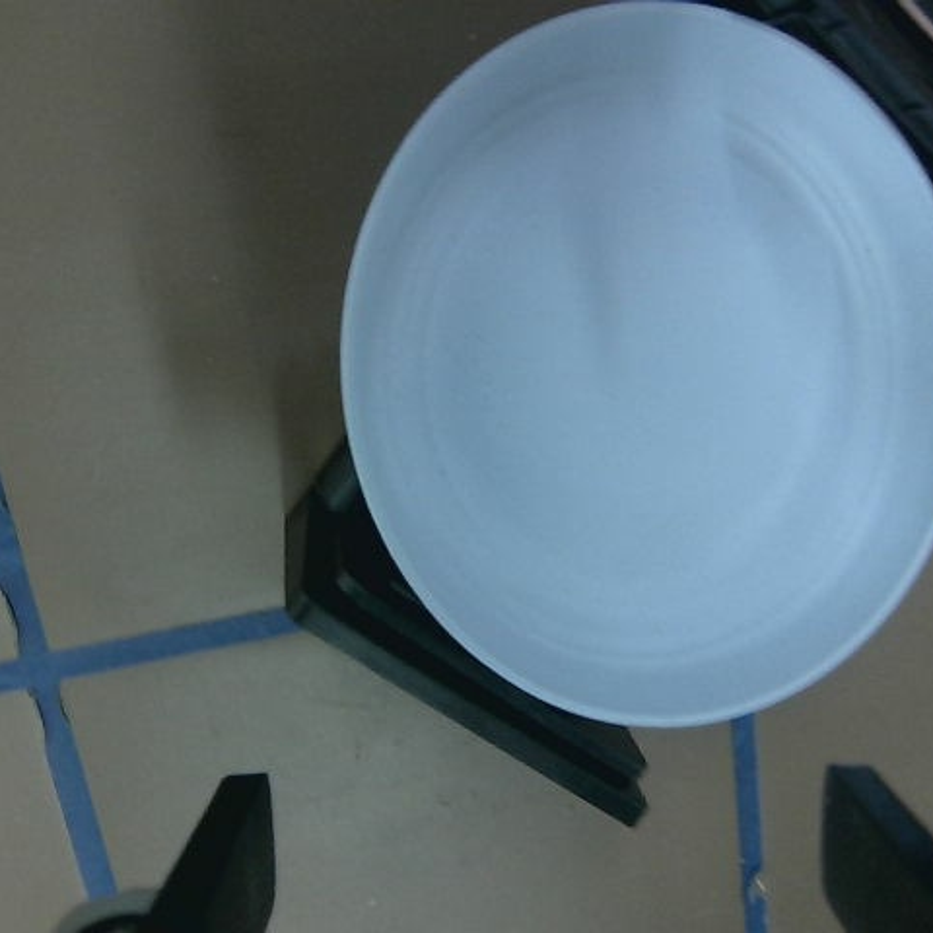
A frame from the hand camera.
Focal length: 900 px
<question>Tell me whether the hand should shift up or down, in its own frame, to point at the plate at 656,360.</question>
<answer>up</answer>
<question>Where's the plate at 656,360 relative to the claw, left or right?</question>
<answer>right</answer>
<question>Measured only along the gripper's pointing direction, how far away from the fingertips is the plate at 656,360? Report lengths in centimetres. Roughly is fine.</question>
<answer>13 centimetres</answer>
